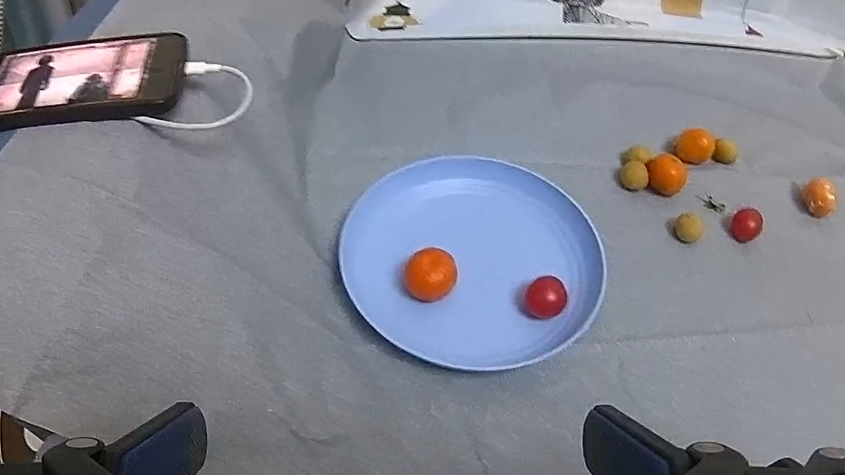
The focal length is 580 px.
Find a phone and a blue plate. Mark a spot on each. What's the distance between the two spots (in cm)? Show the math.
Phone: at (125, 76), depth ≈ 32.8 cm
Blue plate: at (512, 228), depth ≈ 45.7 cm
Offset in the image plane ≈ 27.9 cm
Depth offset = 45.7 - 32.8 = 12.9 cm
Distance = sqrt(offset in the image plane^2 + depth offset^2) = sqrt(27.9^2 + 12.9^2) = 30.7 cm
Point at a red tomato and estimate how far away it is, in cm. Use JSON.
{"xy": [546, 298], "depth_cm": 40.1}
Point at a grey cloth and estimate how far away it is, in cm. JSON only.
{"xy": [116, 273], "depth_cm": 28.5}
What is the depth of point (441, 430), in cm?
36.5
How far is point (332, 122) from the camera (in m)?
0.535
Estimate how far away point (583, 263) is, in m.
0.428
